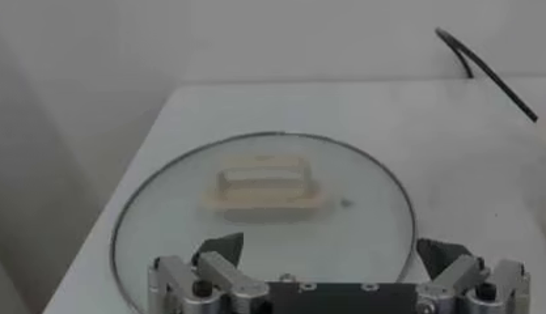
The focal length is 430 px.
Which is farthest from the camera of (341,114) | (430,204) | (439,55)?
(439,55)

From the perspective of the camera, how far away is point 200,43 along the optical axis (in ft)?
2.024

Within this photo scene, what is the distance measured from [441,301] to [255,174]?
9.90 inches

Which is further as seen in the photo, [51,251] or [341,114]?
[51,251]

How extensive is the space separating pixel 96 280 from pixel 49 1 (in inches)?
16.09

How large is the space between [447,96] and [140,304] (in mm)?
464

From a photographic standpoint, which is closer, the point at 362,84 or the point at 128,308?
the point at 128,308

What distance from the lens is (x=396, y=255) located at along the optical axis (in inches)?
14.31

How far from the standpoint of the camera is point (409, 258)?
360 millimetres

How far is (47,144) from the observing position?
724mm

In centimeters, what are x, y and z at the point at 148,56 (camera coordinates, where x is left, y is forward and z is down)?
(17.7, 63.1, -14.4)

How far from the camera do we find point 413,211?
1.324 ft

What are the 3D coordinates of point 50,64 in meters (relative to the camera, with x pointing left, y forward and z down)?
(0.320, 0.644, -0.134)

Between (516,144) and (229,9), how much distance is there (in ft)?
1.331

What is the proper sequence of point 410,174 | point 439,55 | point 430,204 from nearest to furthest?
point 430,204 → point 410,174 → point 439,55

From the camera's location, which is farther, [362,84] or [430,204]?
[362,84]

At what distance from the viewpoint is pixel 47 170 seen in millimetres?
755

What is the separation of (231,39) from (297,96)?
0.406ft

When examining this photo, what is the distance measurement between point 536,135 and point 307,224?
31.7 centimetres

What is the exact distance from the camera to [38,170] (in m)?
0.756

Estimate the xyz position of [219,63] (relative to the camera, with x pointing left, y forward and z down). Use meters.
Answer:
(0.077, 0.633, -0.137)

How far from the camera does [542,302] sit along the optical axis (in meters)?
0.319

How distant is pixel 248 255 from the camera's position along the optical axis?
1.228 feet
